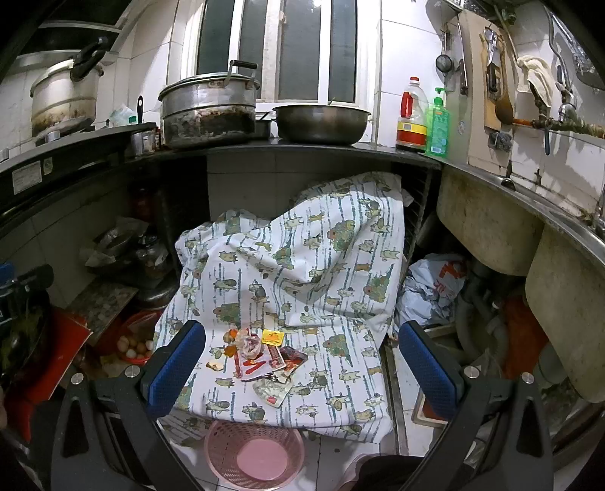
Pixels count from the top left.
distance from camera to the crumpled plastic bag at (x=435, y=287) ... 24.1 inches
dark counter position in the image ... (x=291, y=145)
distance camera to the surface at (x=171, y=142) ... 17.6 inches
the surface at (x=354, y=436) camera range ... 15.5 inches
